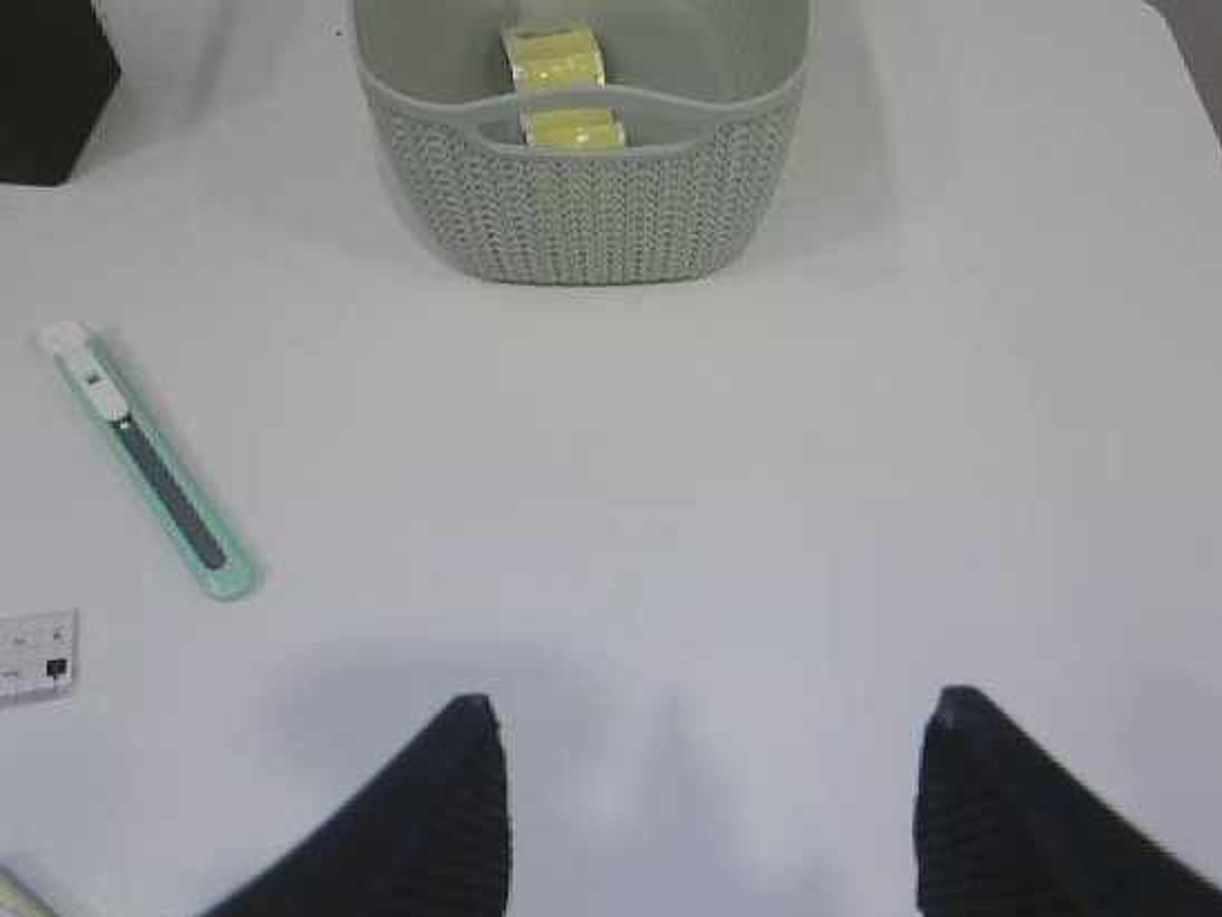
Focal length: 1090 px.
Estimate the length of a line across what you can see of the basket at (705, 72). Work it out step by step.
Real size ≈ 13.3 cm
Edges: (384, 142), (788, 142)
Size in pixels = 788 - 384 = 404 px
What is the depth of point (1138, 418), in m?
0.402
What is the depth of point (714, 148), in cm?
35.4
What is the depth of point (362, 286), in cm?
41.4
